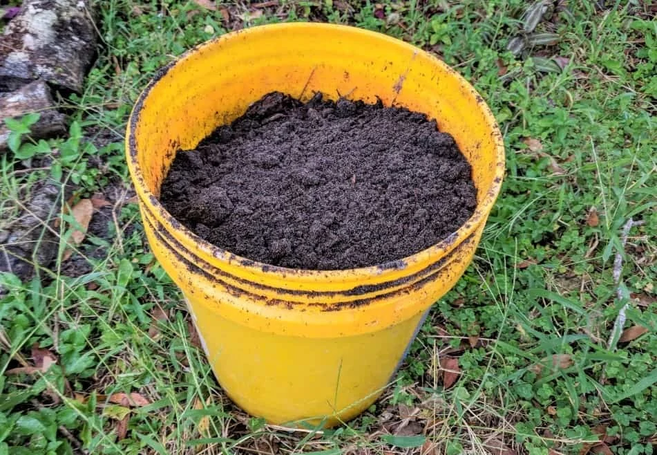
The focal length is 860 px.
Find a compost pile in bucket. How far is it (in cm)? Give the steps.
Location: (323, 183)
Opposite edges: (163, 186), (472, 183)
Apparent span = √((472 − 163)² + (186 − 183)²) = 309 px
Physical span ≈ 29.5 cm
Depth = focal length × physical span ÷ apparent span = 860 × 29.5 ÷ 309 = 82.1 cm
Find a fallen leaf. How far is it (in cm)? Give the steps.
Location: (83, 223)
Opposite edges: (65, 260), (88, 199)
Apparent span = √((88 − 65)² + (260 − 199)²) = 65 px
Physical span ≈ 7.8 cm
Depth = focal length × physical span ÷ apparent span = 860 × 7.8 ÷ 65 = 103.2 cm
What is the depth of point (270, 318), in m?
0.700
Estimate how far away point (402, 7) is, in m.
1.278
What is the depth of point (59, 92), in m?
1.123
